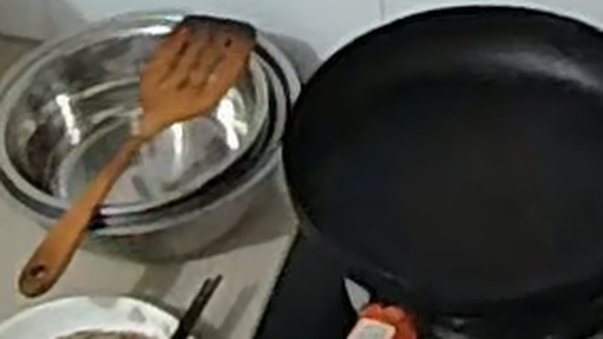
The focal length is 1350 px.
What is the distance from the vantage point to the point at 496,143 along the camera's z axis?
3.062 ft

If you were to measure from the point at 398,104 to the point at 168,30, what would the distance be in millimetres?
300

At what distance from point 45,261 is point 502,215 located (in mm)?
330

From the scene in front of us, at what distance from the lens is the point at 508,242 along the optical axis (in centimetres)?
91.5

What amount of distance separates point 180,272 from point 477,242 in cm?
28.6

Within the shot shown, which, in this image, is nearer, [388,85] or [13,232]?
[388,85]

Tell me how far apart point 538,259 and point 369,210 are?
0.123 m

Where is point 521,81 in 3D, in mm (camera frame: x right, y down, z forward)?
(155, -62, 947)

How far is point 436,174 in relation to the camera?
0.920m

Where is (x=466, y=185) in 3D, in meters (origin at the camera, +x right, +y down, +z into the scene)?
(0.113, 0.011, 0.921)

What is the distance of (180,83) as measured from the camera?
111.1 cm

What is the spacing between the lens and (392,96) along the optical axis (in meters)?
0.925

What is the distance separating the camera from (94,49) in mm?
1142

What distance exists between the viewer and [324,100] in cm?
90.5

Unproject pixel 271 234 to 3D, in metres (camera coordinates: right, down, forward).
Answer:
(-0.023, 0.051, 1.075)

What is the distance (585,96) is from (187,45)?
1.165 feet

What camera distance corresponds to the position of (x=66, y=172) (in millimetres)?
1159

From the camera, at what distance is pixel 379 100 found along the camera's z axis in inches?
36.27

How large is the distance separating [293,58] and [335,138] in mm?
260
